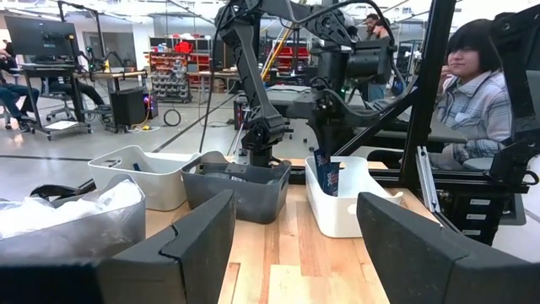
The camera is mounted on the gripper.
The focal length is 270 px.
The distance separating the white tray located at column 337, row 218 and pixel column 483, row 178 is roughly 0.48 m.
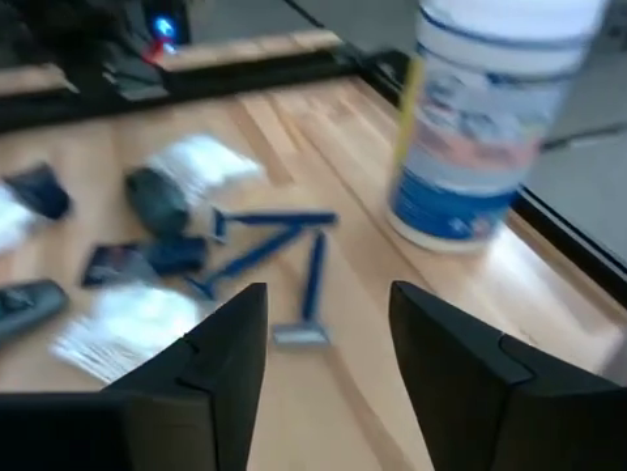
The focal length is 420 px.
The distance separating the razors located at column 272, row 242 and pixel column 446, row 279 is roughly 0.15 m.
